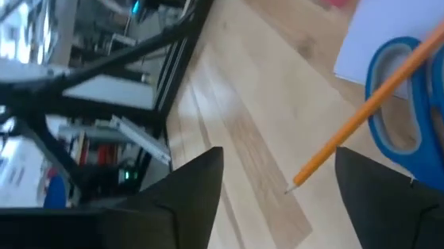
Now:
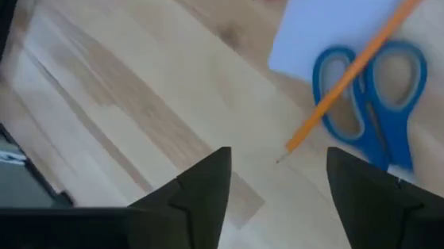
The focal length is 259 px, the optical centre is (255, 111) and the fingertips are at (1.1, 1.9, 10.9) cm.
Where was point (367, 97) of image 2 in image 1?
[432, 99]
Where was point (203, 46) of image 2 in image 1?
[285, 61]
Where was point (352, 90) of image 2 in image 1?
[411, 89]
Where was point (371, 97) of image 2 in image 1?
[437, 99]
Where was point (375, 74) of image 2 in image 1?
out of view
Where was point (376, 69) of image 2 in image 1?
out of view
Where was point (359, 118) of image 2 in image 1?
[416, 126]
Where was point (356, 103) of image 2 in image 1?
[414, 106]
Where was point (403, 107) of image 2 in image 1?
out of view
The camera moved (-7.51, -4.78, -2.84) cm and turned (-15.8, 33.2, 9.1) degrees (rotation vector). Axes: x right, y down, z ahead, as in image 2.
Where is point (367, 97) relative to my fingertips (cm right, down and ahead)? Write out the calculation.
Match in image 1: (432, 99)
Lens distortion: small
Without the rotation = (432, 99) rotated by (15.8, -33.2, -9.1) degrees = (255, 18)
Disparity in x = 255 - 367 = -112 px
Pixels from centre = 255 - 255 = 0 px
Depth = (focal length × move right - pixels from centre × move ahead) / disparity = (259 × (-7.51) - 0 × (-2.84)) / (-112) = (-1945.09 - 0) / (-112) = -1945.09 / (-112) = 17.4 cm
Right of the camera = (x - centre x) × depth / focal length = (367 - 255) × 17.4 / 259 = 7.5 cm
Down from the camera = (y - centre y) × depth / focal length = (97 - 111) × 17.4 / 259 = -0.9 cm
Offset = (right, down, depth) - fingertips = (7.5, -0.9, 17.4) - (1.1, 1.9, 10.9) = (6.4, -2.8, 6.5) cm
Would the fingertips close on that exact spot? no
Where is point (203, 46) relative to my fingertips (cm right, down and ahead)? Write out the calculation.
Match in image 1: (285, 61)
Lens distortion: small
Without the rotation = (285, 61) rotated by (15.8, -33.2, -9.1) degrees = (101, -25)
Disparity in x = 101 - 203 = -102 px
Pixels from centre = 101 - 255 = -154 px
Depth = (focal length × move right - pixels from centre × move ahead) / disparity = (259 × (-7.51) - (-154) × (-2.84)) / (-102) = (-1945.09 - 437.36) / (-102) = -2382.45 / (-102) = 23.4 cm
Right of the camera = (x - centre x) × depth / focal length = (203 - 255) × 23.4 / 259 = -4.7 cm
Down from the camera = (y - centre y) × depth / focal length = (46 - 111) × 23.4 / 259 = -5.9 cm
Offset = (right, down, depth) - fingertips = (-4.7, -5.9, 23.4) - (1.1, 1.9, 10.9) = (-5.8, -7.8, 12.5) cm
Would the fingertips close on that exact spot? no
